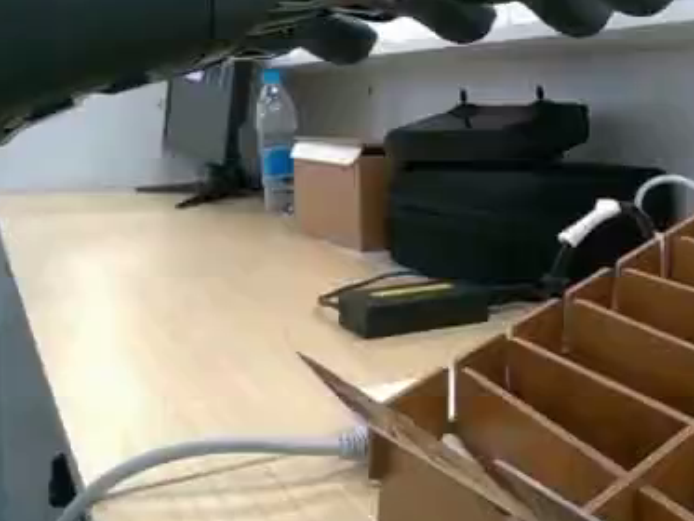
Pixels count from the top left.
the surface at 488,363 camera range - 29.9 centimetres
depth at the surface at 648,503 - 18.8 centimetres
more distant: the surface at 490,427 or the surface at 216,86 - the surface at 216,86
farther from lens, the surface at 609,240 or the surface at 691,272 - the surface at 609,240
the surface at 486,371 camera range - 29.9 centimetres
